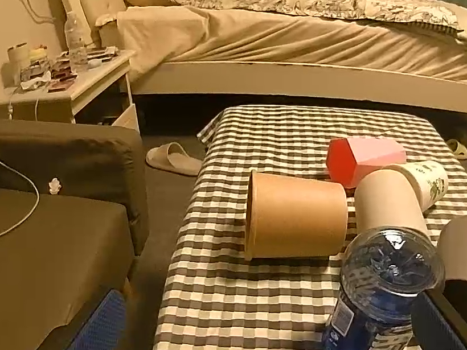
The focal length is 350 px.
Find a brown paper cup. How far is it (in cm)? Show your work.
Location: (294, 218)
Edges: (294, 257), (299, 178)
Apparent size = √((299 - 294)² + (257 - 178)²) = 79 px
Physical size ≈ 7.2 cm
Distance from the camera = focal length × physical size / apparent size = 350 × 7.2 / 79 = 31.9 cm
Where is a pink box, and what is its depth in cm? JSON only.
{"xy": [354, 157], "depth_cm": 40.4}
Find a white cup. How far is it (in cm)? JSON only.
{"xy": [427, 177], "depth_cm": 36.7}
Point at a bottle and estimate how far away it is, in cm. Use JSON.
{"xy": [389, 264], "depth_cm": 20.4}
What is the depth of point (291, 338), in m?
0.27
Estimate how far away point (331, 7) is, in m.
1.25
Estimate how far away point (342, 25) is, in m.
1.23
